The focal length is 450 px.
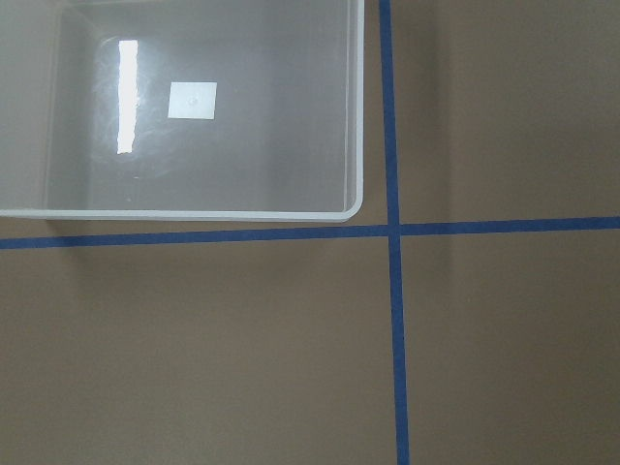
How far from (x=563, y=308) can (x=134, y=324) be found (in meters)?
0.37

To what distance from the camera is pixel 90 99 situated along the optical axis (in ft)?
1.42

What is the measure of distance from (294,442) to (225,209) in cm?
21.1

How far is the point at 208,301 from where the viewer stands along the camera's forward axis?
0.40m

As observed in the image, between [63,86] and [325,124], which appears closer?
[325,124]

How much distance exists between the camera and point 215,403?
39.6 centimetres

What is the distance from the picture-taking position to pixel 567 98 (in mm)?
381

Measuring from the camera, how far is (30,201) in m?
0.42

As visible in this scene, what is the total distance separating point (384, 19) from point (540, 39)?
0.14 meters

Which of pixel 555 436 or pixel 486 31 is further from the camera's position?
pixel 486 31

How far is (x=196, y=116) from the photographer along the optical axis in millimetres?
418

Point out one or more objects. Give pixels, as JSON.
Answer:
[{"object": "clear box", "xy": [359, 146]}]

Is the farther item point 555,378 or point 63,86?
point 63,86

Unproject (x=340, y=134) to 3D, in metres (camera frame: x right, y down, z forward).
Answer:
(0.027, -0.090, 0.402)

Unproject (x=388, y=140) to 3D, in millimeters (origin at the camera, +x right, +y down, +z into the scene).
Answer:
(69, -83, 396)

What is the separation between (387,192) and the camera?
1.288 feet

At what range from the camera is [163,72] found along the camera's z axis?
16.76 inches

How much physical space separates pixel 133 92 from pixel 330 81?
188 mm
